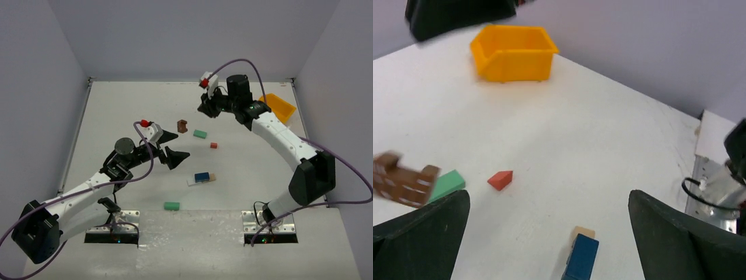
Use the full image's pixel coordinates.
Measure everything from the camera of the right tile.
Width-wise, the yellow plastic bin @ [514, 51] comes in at 190 mm.
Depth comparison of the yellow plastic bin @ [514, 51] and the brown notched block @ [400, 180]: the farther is the yellow plastic bin.
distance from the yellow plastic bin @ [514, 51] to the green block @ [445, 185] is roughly 324 mm
